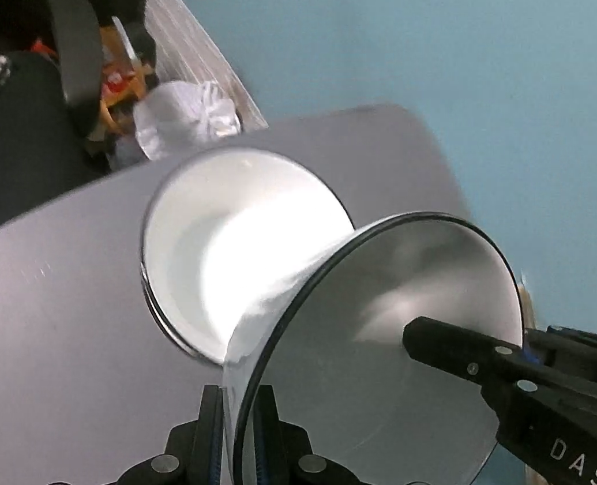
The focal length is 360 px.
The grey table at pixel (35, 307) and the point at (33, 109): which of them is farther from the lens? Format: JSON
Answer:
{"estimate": "point at (33, 109)"}
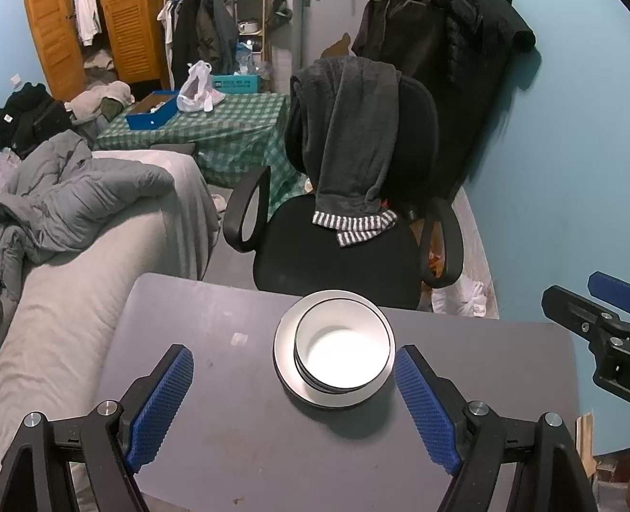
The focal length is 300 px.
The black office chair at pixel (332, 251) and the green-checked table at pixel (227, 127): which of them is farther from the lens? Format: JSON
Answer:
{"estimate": "green-checked table"}
